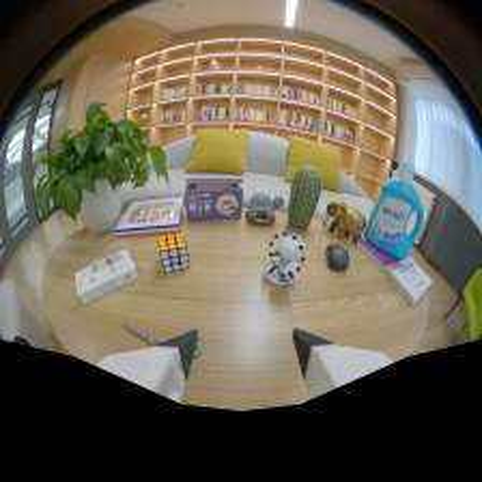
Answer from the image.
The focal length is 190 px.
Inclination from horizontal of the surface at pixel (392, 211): 90°
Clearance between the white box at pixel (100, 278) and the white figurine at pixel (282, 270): 252mm
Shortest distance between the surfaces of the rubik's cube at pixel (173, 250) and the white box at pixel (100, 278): 52mm
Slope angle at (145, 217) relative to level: 1°
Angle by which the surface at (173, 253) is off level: 85°
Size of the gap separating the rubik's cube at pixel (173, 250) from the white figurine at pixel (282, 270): 151mm
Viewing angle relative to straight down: 56°
